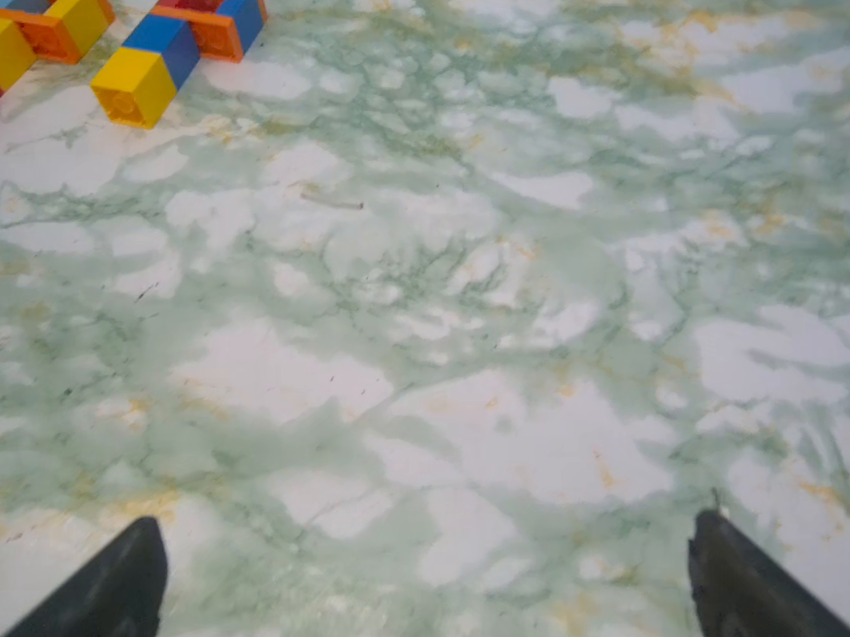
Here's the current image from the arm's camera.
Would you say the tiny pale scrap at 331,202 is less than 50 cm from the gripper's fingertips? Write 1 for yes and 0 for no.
1
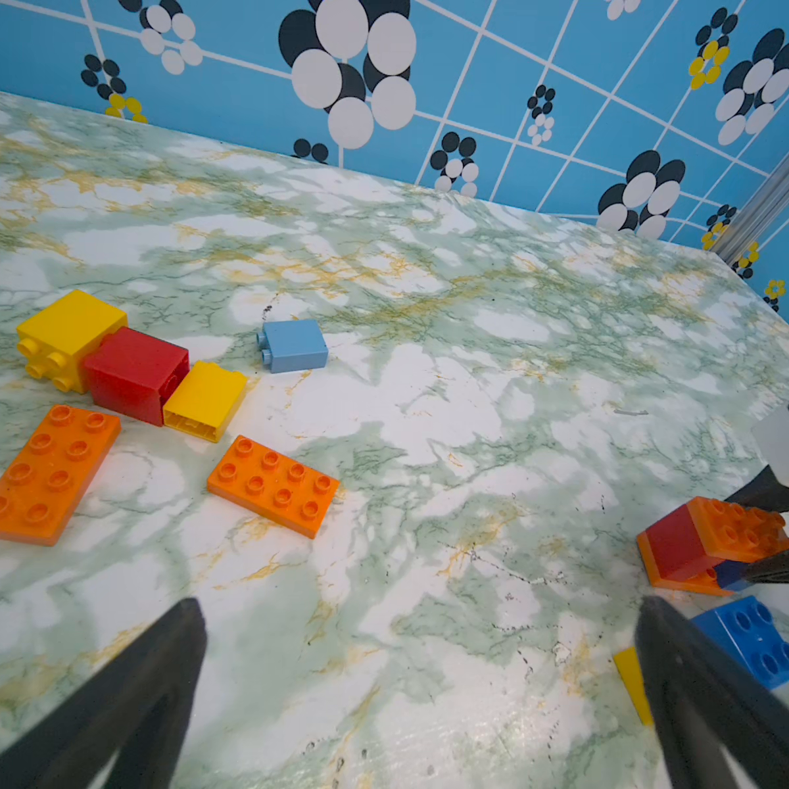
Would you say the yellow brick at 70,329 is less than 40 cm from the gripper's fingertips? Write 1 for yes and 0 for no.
1
